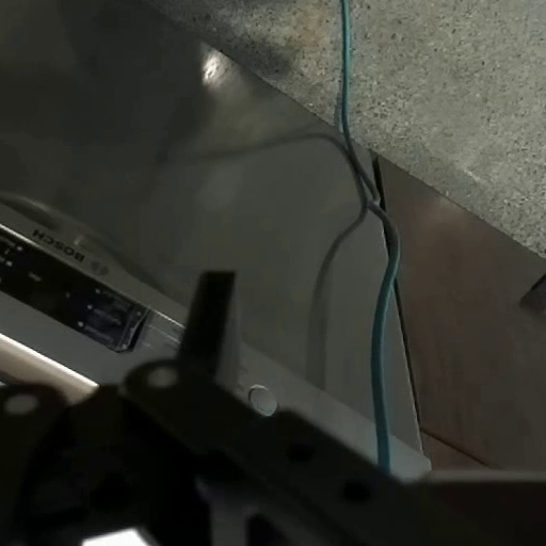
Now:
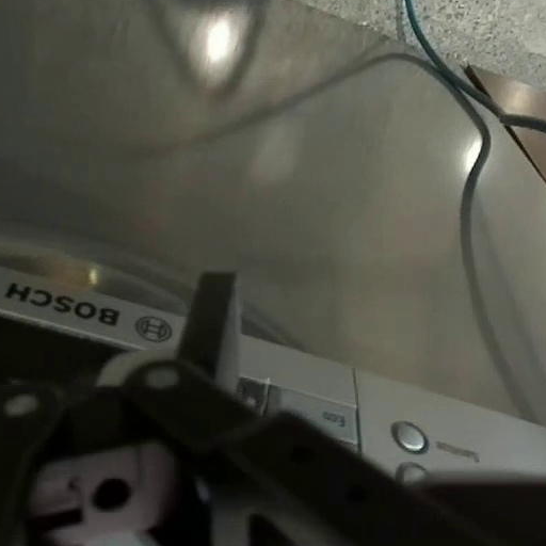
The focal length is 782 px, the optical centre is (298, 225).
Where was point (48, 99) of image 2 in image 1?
[66, 127]
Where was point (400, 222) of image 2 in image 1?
[267, 253]
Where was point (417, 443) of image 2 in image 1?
hidden
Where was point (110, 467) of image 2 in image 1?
on the gripper
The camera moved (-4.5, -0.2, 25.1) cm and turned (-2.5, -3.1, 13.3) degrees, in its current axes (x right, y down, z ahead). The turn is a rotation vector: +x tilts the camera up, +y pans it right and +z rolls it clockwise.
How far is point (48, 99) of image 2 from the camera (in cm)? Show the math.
In image 1: (66, 127)
Lens distortion: small
With the camera's turn undone = (66, 127) rotated by (2.5, 3.1, -13.3) degrees = (90, 145)
Parallax in y = 145 - 99 = 46 px
Pixels from centre = 145 - 225 = -80 px
Depth = (focal length × move down - pixels from centre × move ahead) / parallax = (782 × (-0.2) - (-80) × 25.1) / 46 = (-156.4 - (-2008)) / 46 = 1851.6 / 46 = 40.3 cm
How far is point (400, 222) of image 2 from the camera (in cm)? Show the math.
In image 1: (267, 253)
Lens distortion: small
With the camera's turn undone = (267, 253) rotated by (2.5, 3.1, -13.3) degrees = (312, 221)
Parallax in x = 312 - 400 = -88 px
Pixels from centre = 312 - 298 = 14 px
Depth = (focal length × move right - pixels from centre × move ahead) / parallax = (782 × (-4.5) - 14 × 25.1) / (-88) = (-3519 - 351.4) / (-88) = -3870.4 / (-88) = 44.0 cm
